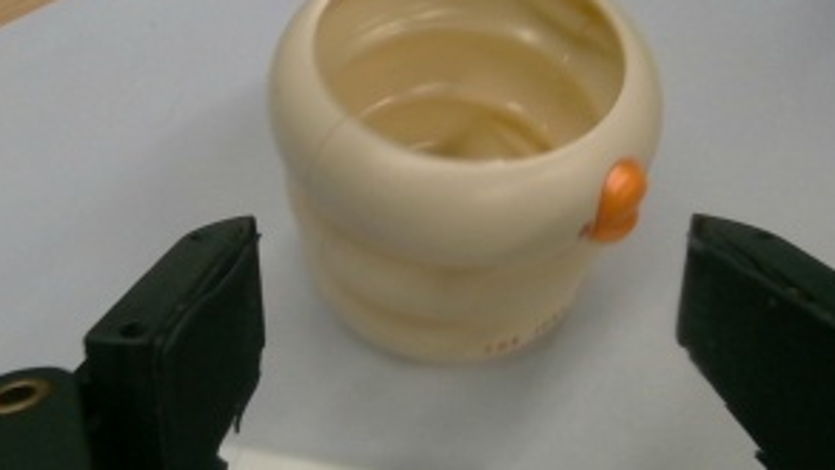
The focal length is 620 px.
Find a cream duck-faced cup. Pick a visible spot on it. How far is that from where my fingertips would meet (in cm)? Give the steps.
Where the fingertips would meet: at (458, 260), depth ≈ 11.4 cm
Cream duck-faced cup: at (465, 86), depth ≈ 19.7 cm
Ahead = object depth - fingertip depth = 19.7 - 11.4 = 8.3 cm
Right of the fingertips ≈ 0.9 cm
Down from the fingertips ≈ -5.0 cm
Straight-line distance = √(ahead² + right² + down²) = √(8.3² + 0.9² + (-5.0)²) = 9.7 cm
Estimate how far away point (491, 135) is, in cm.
20.3
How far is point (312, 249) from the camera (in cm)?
18.6
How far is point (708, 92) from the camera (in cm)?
28.6
